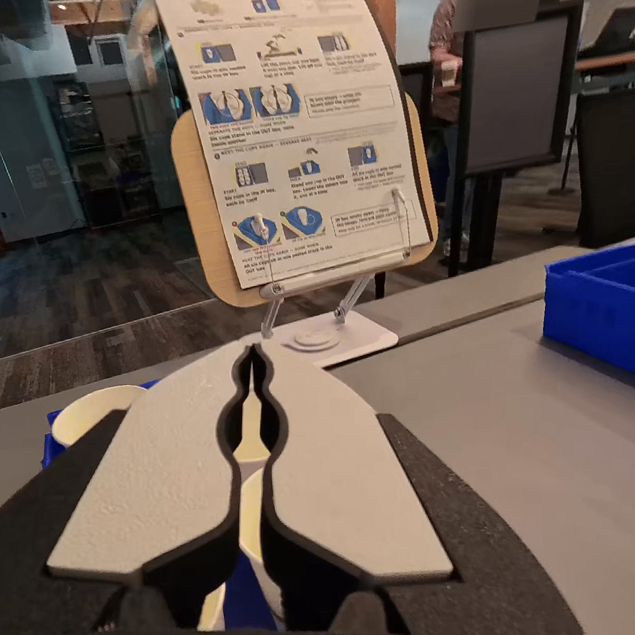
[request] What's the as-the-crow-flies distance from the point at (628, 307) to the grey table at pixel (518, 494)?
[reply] 11.0 in.
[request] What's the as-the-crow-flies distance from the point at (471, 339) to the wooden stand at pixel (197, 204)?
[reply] 17.1 in.
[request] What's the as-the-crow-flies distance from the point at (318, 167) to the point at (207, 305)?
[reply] 100.3 in.
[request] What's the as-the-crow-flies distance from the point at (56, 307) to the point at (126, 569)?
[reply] 152.0 in.
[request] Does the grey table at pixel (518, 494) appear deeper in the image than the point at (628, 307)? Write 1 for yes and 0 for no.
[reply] 0
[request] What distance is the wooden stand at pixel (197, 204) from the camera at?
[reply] 19.8 in.
